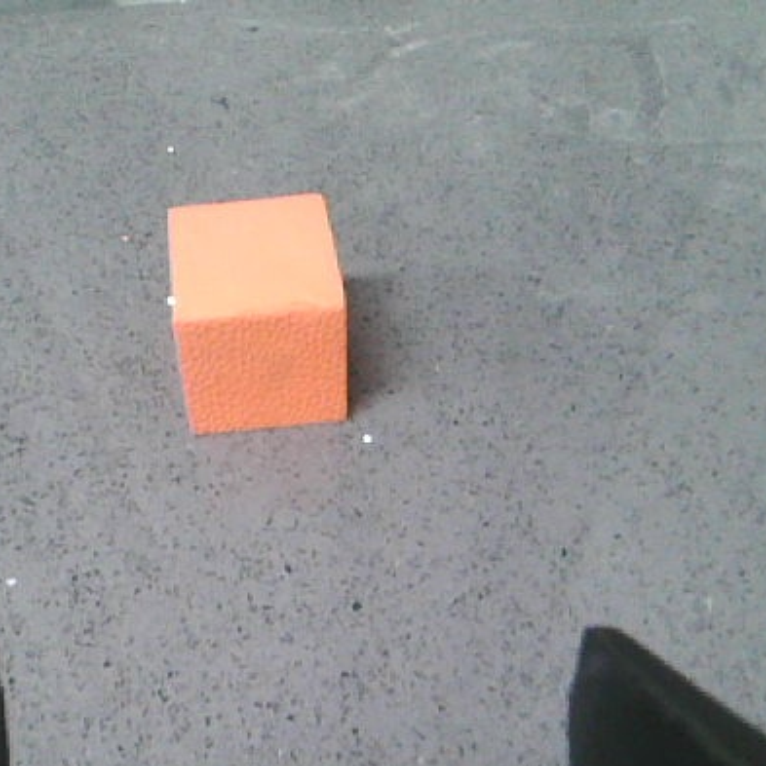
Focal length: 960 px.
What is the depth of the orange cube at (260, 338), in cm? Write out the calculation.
Actual size ≈ 8.3 cm
Edge pixels: (247, 201), (269, 424)
Size in the image = √((269 - 247)² + (424 - 201)²) = 224 px
Depth = focal length × actual size / size in the image = 960 × 8.3 / 224 = 35.6 cm
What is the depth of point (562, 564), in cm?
32.5
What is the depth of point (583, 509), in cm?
33.9
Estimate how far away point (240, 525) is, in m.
0.341
